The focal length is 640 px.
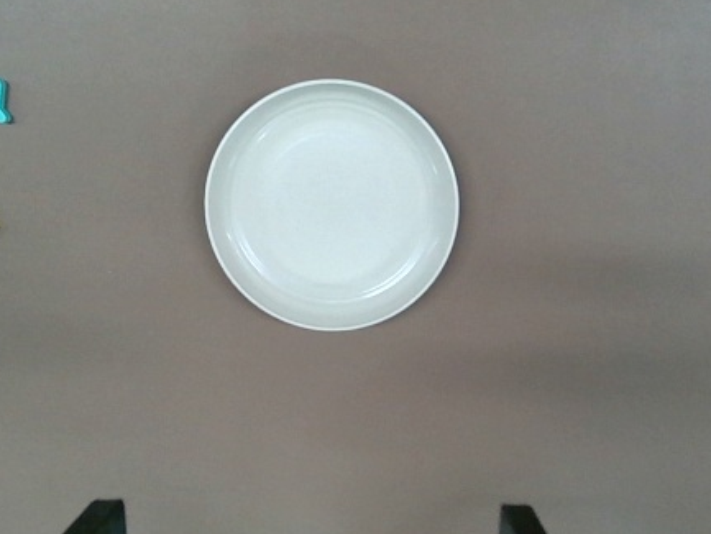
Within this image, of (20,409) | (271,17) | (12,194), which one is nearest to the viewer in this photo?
(271,17)

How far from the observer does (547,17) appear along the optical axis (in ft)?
1.582

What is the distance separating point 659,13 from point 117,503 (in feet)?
1.651

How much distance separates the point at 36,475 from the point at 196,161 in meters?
0.340

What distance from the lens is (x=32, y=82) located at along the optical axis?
0.498 metres

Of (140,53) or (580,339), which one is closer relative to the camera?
(140,53)

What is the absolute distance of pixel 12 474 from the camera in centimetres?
59.2

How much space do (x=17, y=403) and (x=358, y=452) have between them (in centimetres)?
31.4

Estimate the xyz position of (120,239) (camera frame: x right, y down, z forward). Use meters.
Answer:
(-0.196, -0.023, 0.531)

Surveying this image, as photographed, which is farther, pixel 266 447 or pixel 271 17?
pixel 266 447

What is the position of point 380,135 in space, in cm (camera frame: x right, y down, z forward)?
(1.9, -10.2, 49.9)

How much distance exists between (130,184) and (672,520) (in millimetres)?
584

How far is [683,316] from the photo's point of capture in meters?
0.544

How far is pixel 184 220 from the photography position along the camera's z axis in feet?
1.727

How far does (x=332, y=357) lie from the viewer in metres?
0.557

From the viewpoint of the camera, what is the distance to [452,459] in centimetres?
58.3

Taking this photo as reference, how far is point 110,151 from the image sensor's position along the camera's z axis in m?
0.512

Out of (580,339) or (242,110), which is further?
(580,339)

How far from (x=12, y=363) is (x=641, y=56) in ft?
1.920

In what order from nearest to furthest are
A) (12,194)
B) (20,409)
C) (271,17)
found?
1. (271,17)
2. (12,194)
3. (20,409)

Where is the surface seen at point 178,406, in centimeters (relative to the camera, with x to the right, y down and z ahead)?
(-16.0, 12.6, 57.1)

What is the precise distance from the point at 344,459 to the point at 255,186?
10.34 inches

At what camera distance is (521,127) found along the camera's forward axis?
0.504 meters
